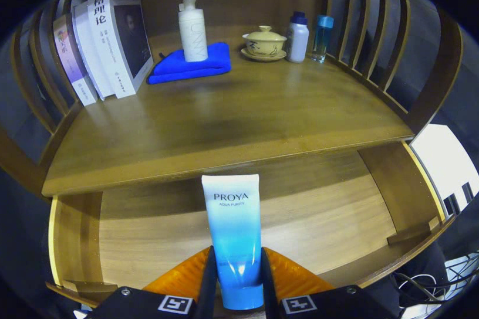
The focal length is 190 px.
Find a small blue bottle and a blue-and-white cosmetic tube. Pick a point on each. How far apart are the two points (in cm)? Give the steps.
Small blue bottle: at (321, 37), depth ≈ 27.4 cm
Blue-and-white cosmetic tube: at (233, 227), depth ≈ 12.4 cm
Offset in the image plane ≈ 40.2 cm
Depth offset = 27.4 - 12.4 = 15.0 cm
Straight-line distance = √(offset in the image plane² + depth offset²) = √(40.2² + 15.0²) = 42.9 cm
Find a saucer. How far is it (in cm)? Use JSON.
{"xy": [264, 58], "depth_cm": 28.8}
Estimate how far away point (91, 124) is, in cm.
21.3
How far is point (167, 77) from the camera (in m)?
0.258
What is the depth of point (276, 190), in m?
0.280
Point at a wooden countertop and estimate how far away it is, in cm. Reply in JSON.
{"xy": [220, 122], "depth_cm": 20.0}
